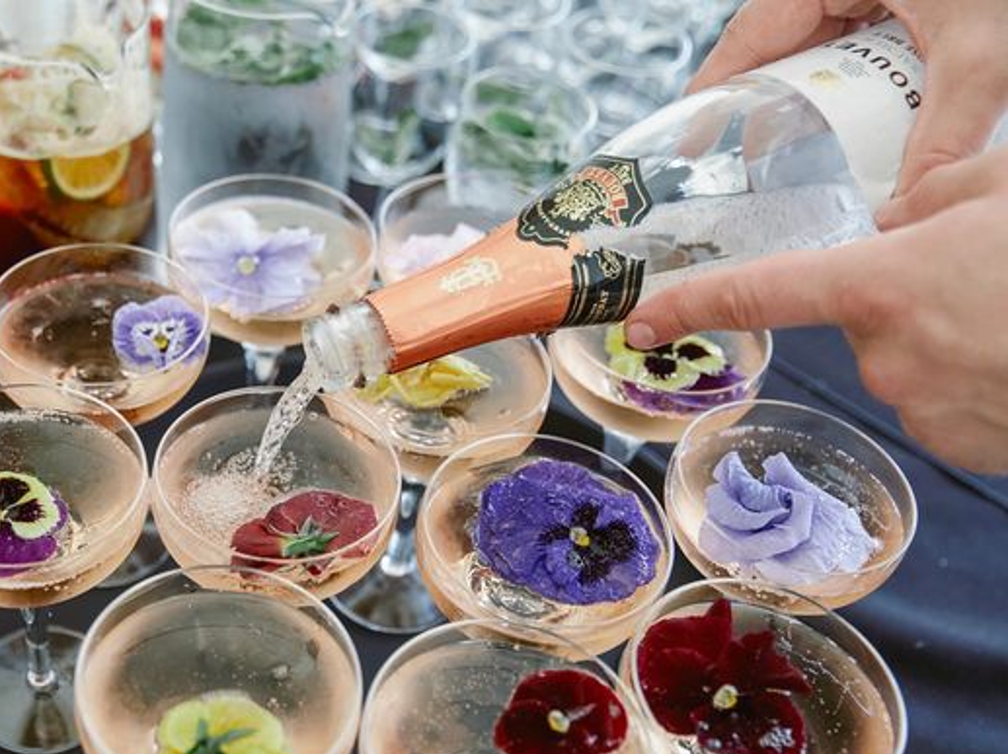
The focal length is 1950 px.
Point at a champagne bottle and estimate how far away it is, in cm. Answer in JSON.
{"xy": [659, 207], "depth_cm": 67.9}
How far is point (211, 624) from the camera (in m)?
0.627
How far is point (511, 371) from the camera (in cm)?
72.7
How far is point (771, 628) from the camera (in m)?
0.635
